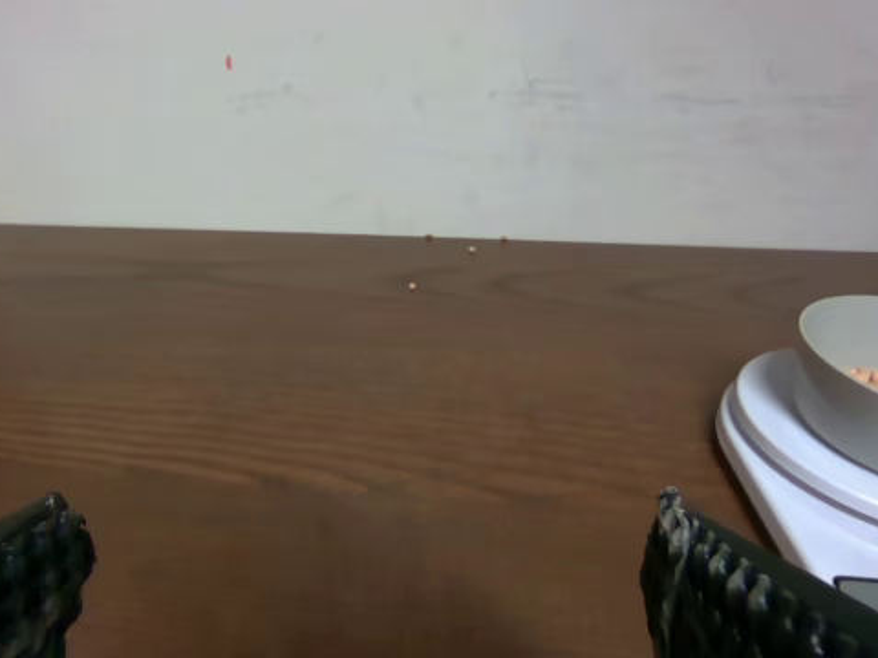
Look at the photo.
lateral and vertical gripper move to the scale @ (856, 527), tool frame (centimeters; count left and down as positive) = -21.9, 12.5
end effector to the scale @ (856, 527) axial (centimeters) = 12.9
